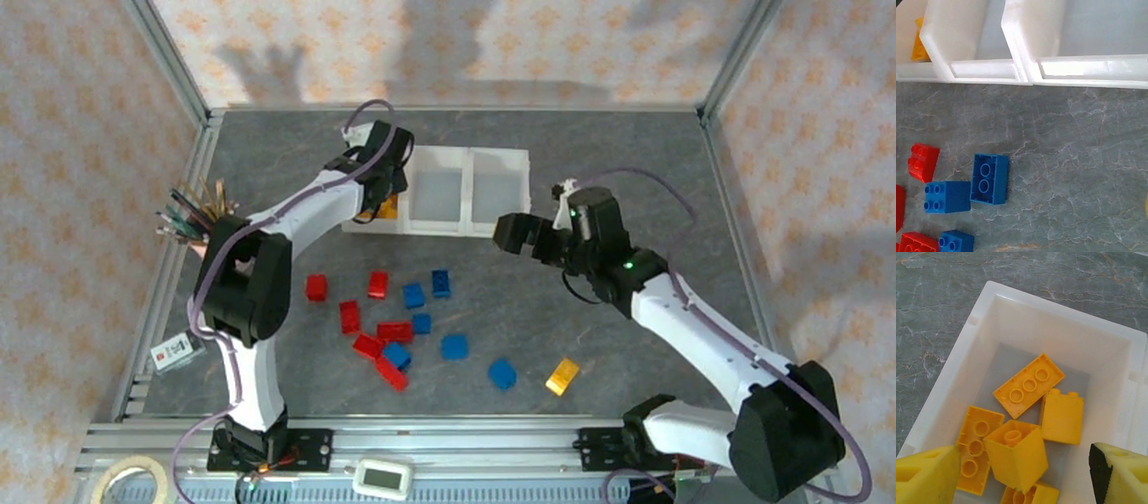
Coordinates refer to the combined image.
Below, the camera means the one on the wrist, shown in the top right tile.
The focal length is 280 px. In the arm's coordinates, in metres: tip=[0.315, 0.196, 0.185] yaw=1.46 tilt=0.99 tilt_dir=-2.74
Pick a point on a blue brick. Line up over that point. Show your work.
Blue brick: at (989, 178)
Going straight down, the gripper lands at: (1134, 193)
Error right in the image: about -0.135 m
Error up in the image: about 0.015 m
Image right, in the arm's axes = (cos(yaw), sin(yaw)) = (cos(1.46), sin(1.46)) = (0.111, 0.994)
Image up, in the arm's axes = (-sin(yaw), cos(yaw)) = (-0.994, 0.111)
Move = error right * image right + error up * image up = -0.135 * (0.111, 0.994) + 0.015 * (-0.994, 0.111) = (-0.030, -0.133) m
New position = tip + move = (0.315, 0.196) + (-0.030, -0.133) = (0.285, 0.063) m
Distance to move = sqrt((-0.030)^2 + (-0.133)^2) = 0.136 m
Lined up before moving (within 0.02 m)? 0.136 >= 0.02, so no
